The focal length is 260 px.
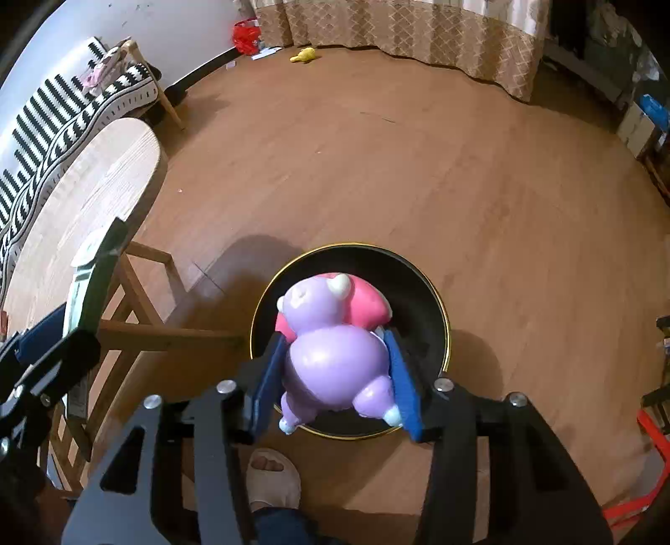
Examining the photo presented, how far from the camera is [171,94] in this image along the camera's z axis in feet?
3.872

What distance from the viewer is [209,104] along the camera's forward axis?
109.3 cm

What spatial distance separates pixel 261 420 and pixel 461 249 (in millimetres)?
615

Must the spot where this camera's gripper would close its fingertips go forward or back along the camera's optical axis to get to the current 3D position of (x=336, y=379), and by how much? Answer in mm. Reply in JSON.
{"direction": "back", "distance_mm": 39}

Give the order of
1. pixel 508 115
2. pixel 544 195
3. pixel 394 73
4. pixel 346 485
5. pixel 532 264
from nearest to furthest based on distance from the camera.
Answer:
pixel 346 485 < pixel 532 264 < pixel 544 195 < pixel 508 115 < pixel 394 73

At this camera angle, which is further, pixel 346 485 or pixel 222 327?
pixel 222 327

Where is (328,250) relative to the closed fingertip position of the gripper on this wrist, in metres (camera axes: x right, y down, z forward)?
(-0.011, -0.069, 0.205)

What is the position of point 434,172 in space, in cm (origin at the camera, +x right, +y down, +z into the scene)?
(29.0, -30.4, 67.5)

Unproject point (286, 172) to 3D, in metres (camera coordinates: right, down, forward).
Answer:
(-0.154, -0.322, 0.743)

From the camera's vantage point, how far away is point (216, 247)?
0.669m

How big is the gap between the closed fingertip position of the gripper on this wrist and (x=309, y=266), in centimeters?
22.4

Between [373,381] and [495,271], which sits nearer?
[373,381]

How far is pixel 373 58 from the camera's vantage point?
42.33 inches

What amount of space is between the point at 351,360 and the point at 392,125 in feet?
2.989

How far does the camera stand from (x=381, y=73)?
0.970 meters

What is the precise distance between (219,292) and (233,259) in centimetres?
9.6

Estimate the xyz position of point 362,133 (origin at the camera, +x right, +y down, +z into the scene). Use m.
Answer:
(0.090, -0.481, 0.775)

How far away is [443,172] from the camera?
2.206 feet

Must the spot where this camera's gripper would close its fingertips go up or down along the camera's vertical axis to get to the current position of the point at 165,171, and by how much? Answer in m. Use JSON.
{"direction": "up", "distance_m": 0.139}

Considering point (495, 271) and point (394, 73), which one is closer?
point (495, 271)

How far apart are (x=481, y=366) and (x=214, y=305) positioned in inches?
25.61

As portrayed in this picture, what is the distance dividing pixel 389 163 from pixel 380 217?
0.207m

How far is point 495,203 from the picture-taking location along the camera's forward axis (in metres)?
0.613

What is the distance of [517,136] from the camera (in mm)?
718

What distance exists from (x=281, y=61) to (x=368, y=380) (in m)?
1.844

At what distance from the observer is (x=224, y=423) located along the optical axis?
57 mm

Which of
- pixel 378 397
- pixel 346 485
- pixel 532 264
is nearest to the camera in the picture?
pixel 378 397
